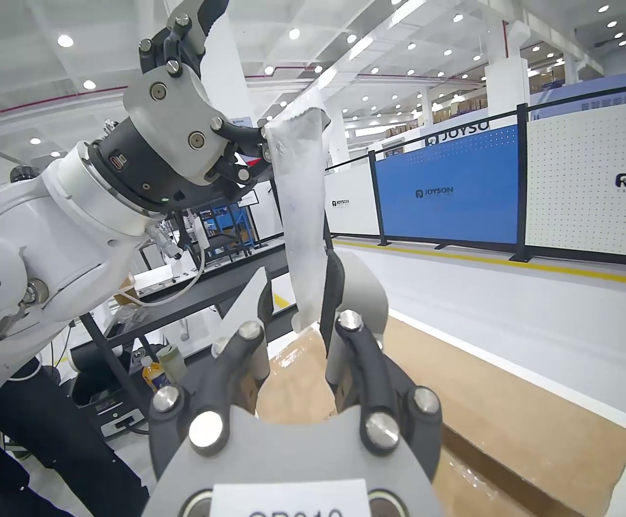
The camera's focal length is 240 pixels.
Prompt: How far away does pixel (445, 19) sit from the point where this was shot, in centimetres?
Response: 360.3 centimetres

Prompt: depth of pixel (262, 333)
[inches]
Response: 3.2 inches

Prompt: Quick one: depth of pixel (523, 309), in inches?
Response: 50.8 inches

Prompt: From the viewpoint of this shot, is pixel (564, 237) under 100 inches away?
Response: Yep

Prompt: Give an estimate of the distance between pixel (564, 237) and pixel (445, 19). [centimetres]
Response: 434.3 centimetres

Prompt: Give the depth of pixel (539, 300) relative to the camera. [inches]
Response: 51.7 inches

